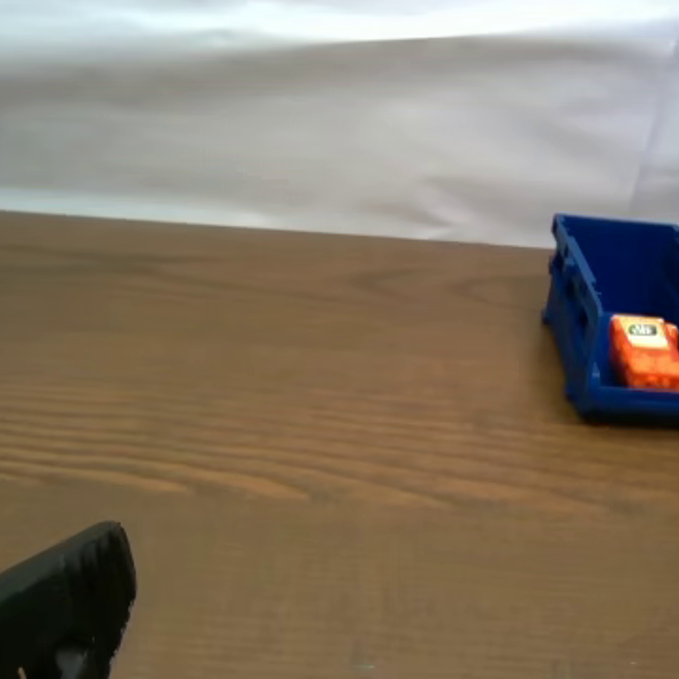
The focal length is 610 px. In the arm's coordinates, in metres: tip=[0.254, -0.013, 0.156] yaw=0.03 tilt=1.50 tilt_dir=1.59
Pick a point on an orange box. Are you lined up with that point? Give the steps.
Orange box: at (651, 353)
Going straight down, the gripper lands: below the picture
Offset right in the picture: about 0.141 m
Offset up in the picture: about 0.265 m
Picture right, in the arm's axes = (cos(yaw), sin(yaw)) = (cos(0.03), sin(0.03)) = (1.000, 0.030)
Picture up, in the arm's axes = (-sin(yaw), cos(yaw)) = (-0.030, 1.000)
Move = offset right * picture right + offset up * picture up = 0.141 * (1.000, 0.030) + 0.265 * (-0.030, 1.000) = (0.133, 0.269) m
Target = tip + move = (0.254, -0.013) + (0.133, 0.269) = (0.387, 0.256) m
Distance to move = sqrt(0.133^2 + 0.269^2) = 0.300 m
Lined up (within 0.02 m)? 0.300 >= 0.02, so no
